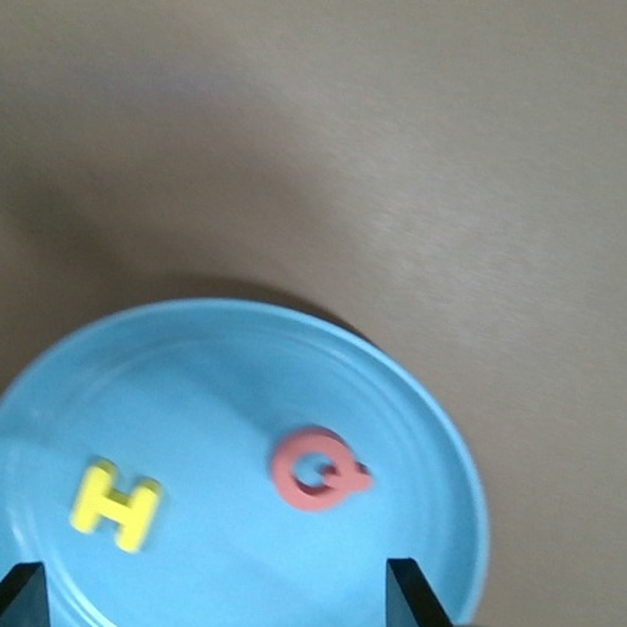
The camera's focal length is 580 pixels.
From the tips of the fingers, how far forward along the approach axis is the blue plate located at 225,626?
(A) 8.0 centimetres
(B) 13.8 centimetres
A
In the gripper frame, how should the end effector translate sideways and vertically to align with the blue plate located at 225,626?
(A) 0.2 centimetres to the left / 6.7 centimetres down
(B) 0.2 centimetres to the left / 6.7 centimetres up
A
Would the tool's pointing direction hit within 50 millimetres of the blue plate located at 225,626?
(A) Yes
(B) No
B
